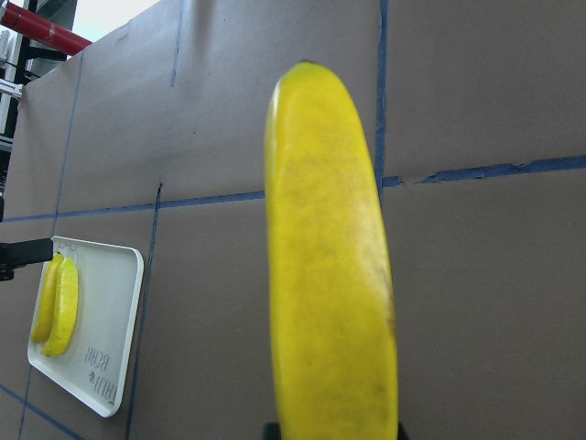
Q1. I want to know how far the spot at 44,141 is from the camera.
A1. Depth: 106.4 centimeters.

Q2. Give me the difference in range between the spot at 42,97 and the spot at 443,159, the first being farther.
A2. That's about 74.0 centimeters.

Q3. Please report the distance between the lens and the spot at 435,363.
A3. Somewhere near 36.4 centimeters.

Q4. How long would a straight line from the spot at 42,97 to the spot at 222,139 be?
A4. Around 80.4 centimeters, point to point.

